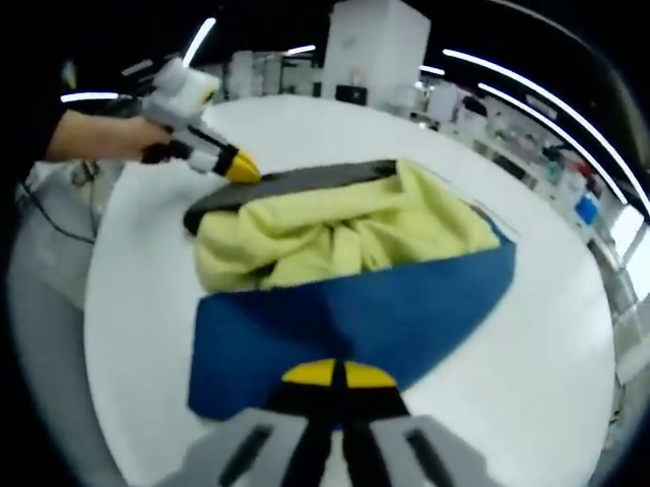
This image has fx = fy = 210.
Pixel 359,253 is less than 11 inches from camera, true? yes
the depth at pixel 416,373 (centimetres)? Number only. 11.4
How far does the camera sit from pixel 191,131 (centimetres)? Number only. 18.4
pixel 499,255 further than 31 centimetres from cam no
